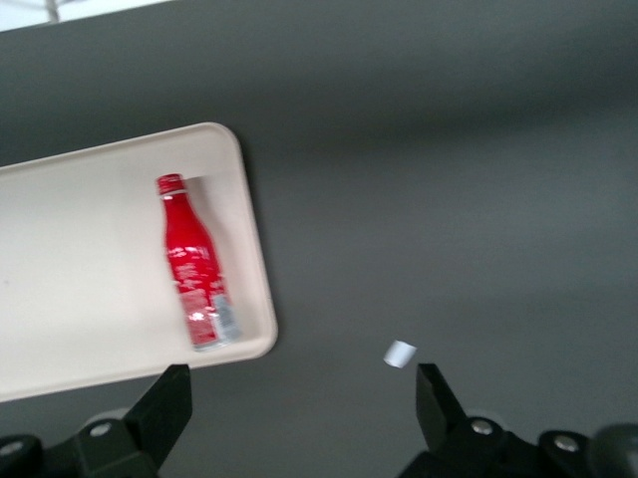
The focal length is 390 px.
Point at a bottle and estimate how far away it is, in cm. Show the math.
Location: (197, 276)
Edges: (167, 175), (218, 346)
Apparent size = √((218 − 167)² + (346 − 175)²) = 178 px
Actual size ≈ 18.6 cm
Distance = focal length × actual size / apparent size = 390 × 18.6 / 178 = 40.8 cm
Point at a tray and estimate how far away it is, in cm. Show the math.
Location: (92, 314)
Edges: (101, 147), (140, 375)
Apparent size = √((140 − 101)² + (375 − 147)²) = 231 px
Actual size ≈ 27.1 cm
Distance = focal length × actual size / apparent size = 390 × 27.1 / 231 = 45.8 cm
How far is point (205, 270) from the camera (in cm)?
39.9
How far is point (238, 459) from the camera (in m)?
0.450
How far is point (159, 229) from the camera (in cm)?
44.3
